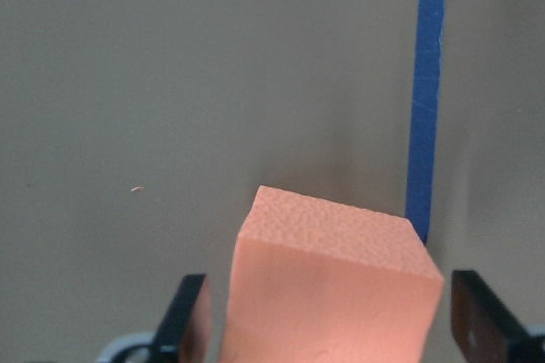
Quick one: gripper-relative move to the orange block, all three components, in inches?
Right by 0.0 inches, then up by 0.7 inches, then back by 1.3 inches

